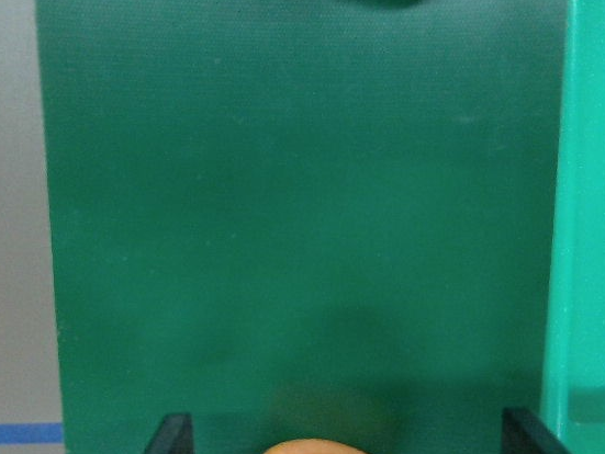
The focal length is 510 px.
i need the depth for pixel (51, 162)
Give it in cm. Digits only. 14.8
i need the depth for pixel (535, 167)
Give it in cm. Digits only. 14.9
i need the depth for pixel (354, 342)
Give it in cm. Digits only. 15.6
i need the depth for pixel (300, 61)
Give it in cm. Digits only. 14.6
i need the depth for pixel (174, 411)
Give it in cm. Digits only. 15.7
